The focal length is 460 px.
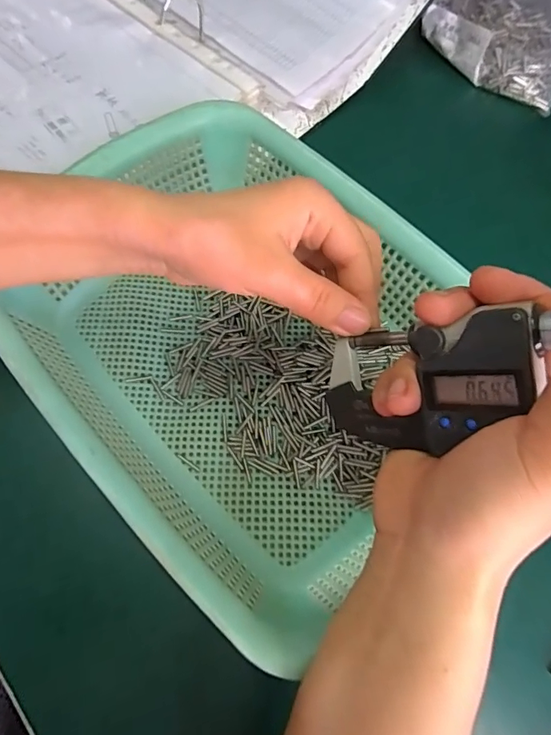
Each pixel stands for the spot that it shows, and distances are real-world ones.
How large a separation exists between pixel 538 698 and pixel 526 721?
13mm

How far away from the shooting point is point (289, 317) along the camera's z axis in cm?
33.4

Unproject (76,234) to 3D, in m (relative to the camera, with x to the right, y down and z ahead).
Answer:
(-0.094, -0.064, 0.207)

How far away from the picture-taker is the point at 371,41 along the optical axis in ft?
1.35

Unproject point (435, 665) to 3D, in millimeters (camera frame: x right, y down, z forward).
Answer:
(51, 95, 164)

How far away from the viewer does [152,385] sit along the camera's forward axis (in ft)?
1.03

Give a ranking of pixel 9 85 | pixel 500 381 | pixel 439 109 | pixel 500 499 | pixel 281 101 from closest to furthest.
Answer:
pixel 500 499
pixel 500 381
pixel 9 85
pixel 281 101
pixel 439 109

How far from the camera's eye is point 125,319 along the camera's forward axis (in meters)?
0.33

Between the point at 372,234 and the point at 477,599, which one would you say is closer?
the point at 477,599

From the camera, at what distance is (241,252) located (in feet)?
0.63

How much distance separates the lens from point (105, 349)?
0.32m

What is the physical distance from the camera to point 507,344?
0.17m

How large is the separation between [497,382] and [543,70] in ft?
1.35

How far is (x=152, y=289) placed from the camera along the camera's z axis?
33.5cm

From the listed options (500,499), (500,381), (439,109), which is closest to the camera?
(500,499)

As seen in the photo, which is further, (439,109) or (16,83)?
(439,109)

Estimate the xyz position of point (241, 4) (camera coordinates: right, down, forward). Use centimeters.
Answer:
(-3.4, -35.9, 42.1)

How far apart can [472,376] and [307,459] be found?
0.15m

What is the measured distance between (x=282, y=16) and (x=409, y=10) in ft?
0.39

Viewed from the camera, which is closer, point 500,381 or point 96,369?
point 500,381

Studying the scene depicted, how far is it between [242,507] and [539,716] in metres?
0.19

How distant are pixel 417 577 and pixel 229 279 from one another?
133mm

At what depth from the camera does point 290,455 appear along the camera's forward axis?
303mm
